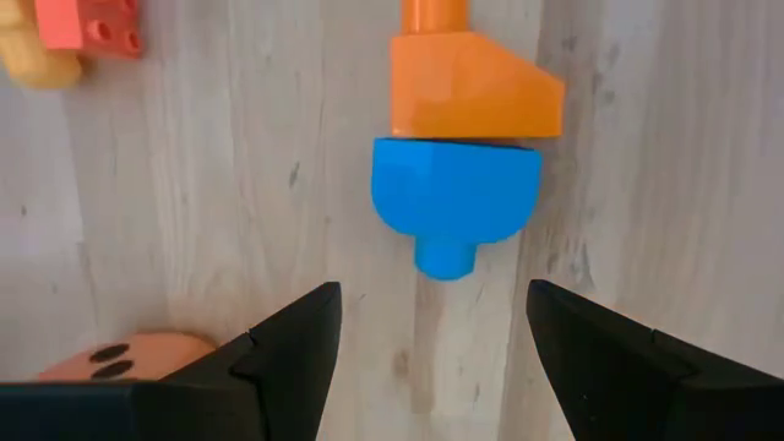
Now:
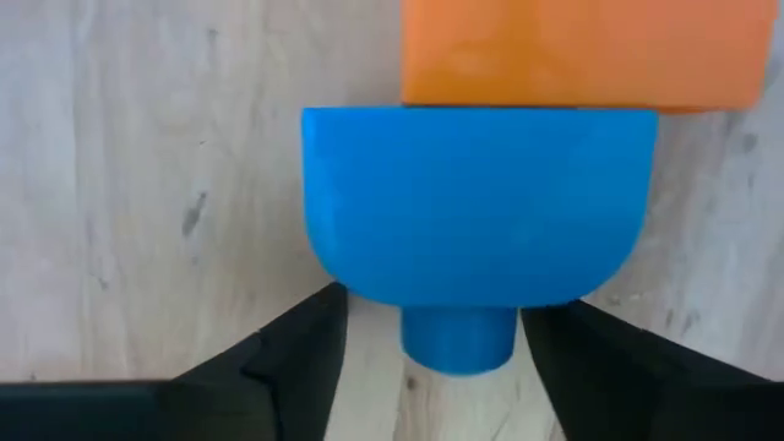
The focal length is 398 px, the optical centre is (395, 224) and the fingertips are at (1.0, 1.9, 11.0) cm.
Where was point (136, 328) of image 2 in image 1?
[268, 244]
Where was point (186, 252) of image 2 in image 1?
[291, 197]
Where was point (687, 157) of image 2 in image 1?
[573, 109]
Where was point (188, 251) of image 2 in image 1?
[292, 196]
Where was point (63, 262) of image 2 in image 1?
[229, 208]
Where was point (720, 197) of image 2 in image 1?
[598, 133]
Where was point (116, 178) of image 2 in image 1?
[254, 158]
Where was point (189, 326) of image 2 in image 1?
[295, 241]
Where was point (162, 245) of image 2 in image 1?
[278, 193]
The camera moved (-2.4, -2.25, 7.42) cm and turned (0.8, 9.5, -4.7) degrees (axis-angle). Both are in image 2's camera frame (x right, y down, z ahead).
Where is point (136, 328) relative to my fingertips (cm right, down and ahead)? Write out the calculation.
Same point in image 1: (268, 244)
Lens distortion: small
Without the rotation = (268, 244) rotated by (-0.8, -9.5, 4.7) degrees = (189, 237)
Parallax in y = 237 - 328 = -91 px
Pixels from centre = 237 - 224 = 13 px
Depth = (focal length * move down - pixels from centre * move ahead) / parallax = (398 * (-2.25) - 13 * 7.42) / (-91) = (-895.5 - 96.46) / (-91) = -991.96 / (-91) = 10.9 cm
Right of the camera = (x - centre x) * depth / focal length = (136 - 395) * 10.9 / 398 = -7.1 cm
Down from the camera = (y - centre y) * depth / focal length = (328 - 224) * 10.9 / 398 = 2.8 cm
Offset = (right, down, depth) - fingertips = (-7.1, 2.8, 10.9) - (1.0, 1.9, 11.0) = (-8.1, 0.9, -0.1) cm
Would the fingertips close on that exact spot? no
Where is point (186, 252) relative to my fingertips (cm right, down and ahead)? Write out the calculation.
Same point in image 1: (291, 197)
Lens distortion: small
Without the rotation = (291, 197) rotated by (-0.8, -9.5, 4.7) degrees = (219, 189)
Parallax in y = 189 - 252 = -63 px
Pixels from centre = 189 - 224 = -35 px
Depth = (focal length * move down - pixels from centre * move ahead) / parallax = (398 * (-2.25) - (-35) * 7.42) / (-63) = (-895.5 - (-259.7)) / (-63) = -635.8 / (-63) = 10.1 cm
Right of the camera = (x - centre x) * depth / focal length = (186 - 395) * 10.1 / 398 = -5.3 cm
Down from the camera = (y - centre y) * depth / focal length = (252 - 224) * 10.1 / 398 = 0.7 cm
Offset = (right, down, depth) - fingertips = (-5.3, 0.7, 10.1) - (1.0, 1.9, 11.0) = (-6.3, -1.2, -0.9) cm
Would the fingertips close on that exact spot? no
